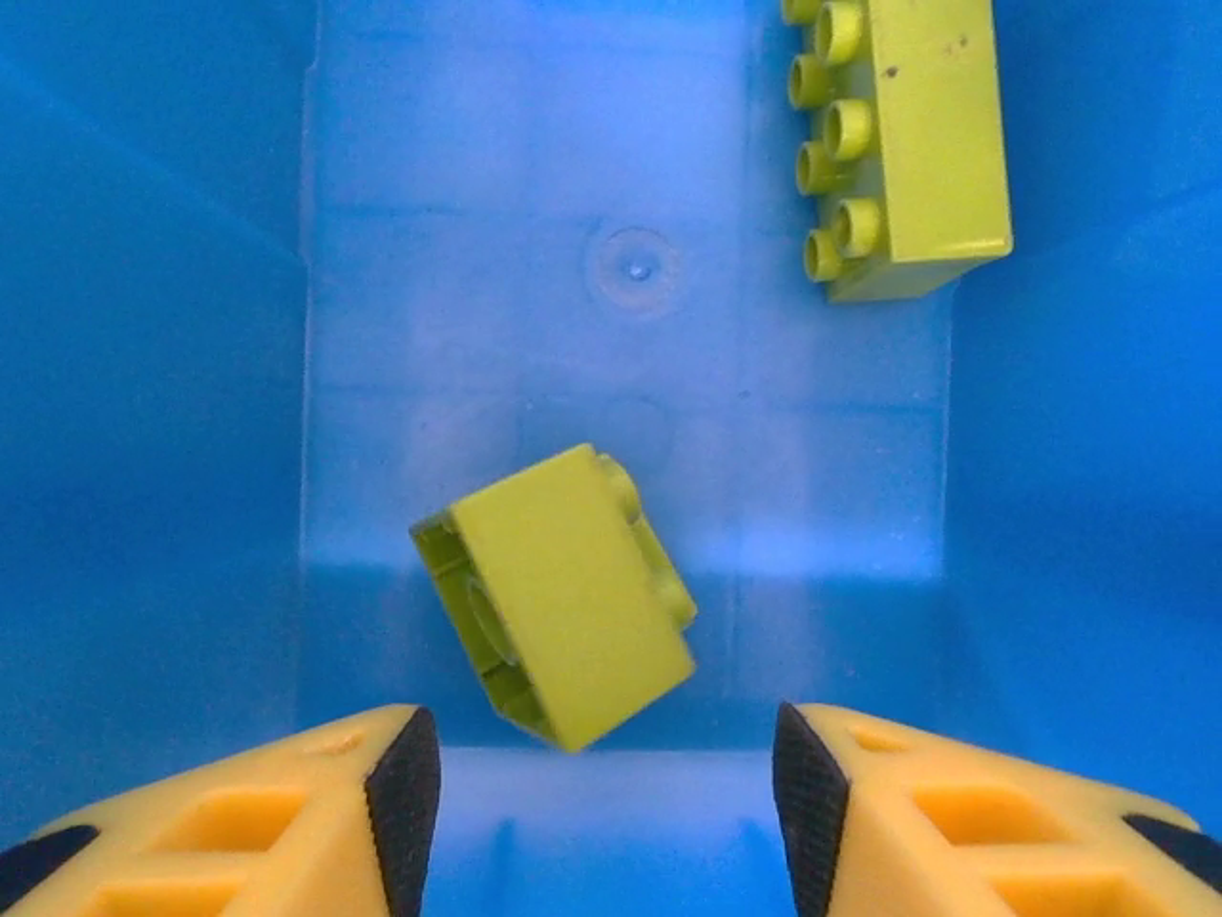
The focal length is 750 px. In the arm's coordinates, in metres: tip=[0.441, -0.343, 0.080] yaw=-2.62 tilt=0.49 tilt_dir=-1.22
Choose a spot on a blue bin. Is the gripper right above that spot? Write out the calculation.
Blue bin: at (631, 270)
Going straight down, the gripper lands at: (595, 703)
Error right in the picture ≈ 0.010 m
Error up in the picture ≈ 0.073 m
Picture right, in the arm's axes = (cos(yaw), sin(yaw)) = (cos(-2.62), sin(-2.62)) = (-0.867, -0.498)
Picture up, in the arm's axes = (-sin(yaw), cos(yaw)) = (0.498, -0.867)
Move = error right * picture right + error up * picture up = 0.010 * (-0.867, -0.498) + 0.073 * (0.498, -0.867) = (0.028, -0.068) m
Goal = tip + move = (0.441, -0.343) + (0.028, -0.068) = (0.469, -0.411) m
Length of the move = sqrt(0.028^2 + (-0.068)^2) = 0.074 m
Lined up (within 0.02 m)? 0.074 >= 0.02, so no
